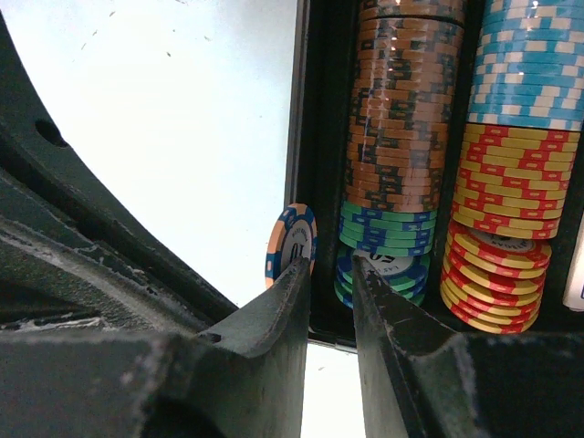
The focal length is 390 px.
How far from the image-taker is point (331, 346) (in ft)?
0.519

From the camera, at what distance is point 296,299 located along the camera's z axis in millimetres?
103

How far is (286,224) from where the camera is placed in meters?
0.138

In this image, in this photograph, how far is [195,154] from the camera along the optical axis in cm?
22.0

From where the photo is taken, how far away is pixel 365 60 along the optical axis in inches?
5.50

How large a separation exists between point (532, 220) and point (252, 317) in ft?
0.335

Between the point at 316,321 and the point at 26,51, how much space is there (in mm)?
231

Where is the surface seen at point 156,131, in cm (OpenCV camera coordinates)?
(-7.4, -4.8, 22.5)

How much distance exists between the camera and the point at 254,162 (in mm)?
209

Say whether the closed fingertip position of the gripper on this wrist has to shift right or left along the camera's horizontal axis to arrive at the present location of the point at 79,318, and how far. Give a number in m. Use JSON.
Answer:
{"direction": "left", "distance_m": 0.059}

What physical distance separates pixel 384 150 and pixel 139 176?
0.154 m

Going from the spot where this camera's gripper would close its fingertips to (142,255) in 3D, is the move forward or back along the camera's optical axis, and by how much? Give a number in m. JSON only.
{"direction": "back", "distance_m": 0.048}

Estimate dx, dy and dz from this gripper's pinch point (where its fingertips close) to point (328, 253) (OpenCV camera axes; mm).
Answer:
(1, -3, 17)

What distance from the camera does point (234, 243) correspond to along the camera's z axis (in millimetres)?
223

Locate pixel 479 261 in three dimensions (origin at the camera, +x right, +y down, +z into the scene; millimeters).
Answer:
(69, 16, 138)

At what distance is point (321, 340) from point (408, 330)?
8.8 centimetres

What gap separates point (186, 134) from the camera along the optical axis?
0.719 ft

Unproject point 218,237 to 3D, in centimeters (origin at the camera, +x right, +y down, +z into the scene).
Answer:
(-4.0, 1.1, 22.6)

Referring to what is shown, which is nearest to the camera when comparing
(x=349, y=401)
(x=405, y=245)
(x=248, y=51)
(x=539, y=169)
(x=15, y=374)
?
(x=15, y=374)

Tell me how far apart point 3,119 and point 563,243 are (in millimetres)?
184

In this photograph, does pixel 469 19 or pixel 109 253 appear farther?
pixel 469 19

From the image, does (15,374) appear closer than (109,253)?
Yes

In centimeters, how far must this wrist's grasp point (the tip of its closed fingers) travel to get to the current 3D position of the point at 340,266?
1.6

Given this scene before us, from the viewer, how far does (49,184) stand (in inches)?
3.89

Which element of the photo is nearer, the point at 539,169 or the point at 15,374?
the point at 15,374

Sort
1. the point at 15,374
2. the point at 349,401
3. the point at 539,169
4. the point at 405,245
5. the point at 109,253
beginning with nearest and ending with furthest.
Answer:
the point at 15,374, the point at 109,253, the point at 539,169, the point at 405,245, the point at 349,401

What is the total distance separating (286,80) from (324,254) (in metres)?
0.089
